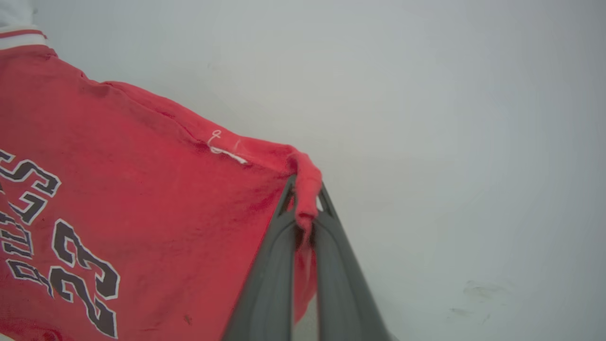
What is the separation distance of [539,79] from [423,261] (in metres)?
0.393

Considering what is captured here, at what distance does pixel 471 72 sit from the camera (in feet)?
1.087

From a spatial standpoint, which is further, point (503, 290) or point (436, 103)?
point (503, 290)

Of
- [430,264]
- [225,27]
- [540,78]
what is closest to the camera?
[540,78]

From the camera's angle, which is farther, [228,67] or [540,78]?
[228,67]

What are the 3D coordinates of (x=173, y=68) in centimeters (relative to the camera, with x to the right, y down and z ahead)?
(-28.0, -21.8, 50.2)

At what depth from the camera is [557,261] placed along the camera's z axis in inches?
16.09

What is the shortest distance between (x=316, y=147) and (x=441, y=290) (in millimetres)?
444

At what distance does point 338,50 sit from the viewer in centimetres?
37.8

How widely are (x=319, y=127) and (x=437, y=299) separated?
500mm

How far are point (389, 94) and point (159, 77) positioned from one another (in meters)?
0.499

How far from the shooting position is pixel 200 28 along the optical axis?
44.0 cm

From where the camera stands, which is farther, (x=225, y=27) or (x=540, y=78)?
(x=225, y=27)

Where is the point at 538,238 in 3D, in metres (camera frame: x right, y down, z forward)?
(0.432, 0.129, 0.403)

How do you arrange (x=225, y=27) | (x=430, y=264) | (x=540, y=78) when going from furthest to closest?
(x=430, y=264), (x=225, y=27), (x=540, y=78)

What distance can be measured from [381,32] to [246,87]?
0.262 metres

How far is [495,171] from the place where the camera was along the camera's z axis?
1.243ft

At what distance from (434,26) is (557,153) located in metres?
0.271

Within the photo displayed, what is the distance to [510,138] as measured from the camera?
35.0 centimetres

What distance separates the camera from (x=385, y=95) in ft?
1.259

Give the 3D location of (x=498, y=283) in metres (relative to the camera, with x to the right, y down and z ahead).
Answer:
(0.416, 0.244, 0.472)

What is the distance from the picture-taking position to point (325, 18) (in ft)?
1.194

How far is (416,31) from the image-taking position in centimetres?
33.2
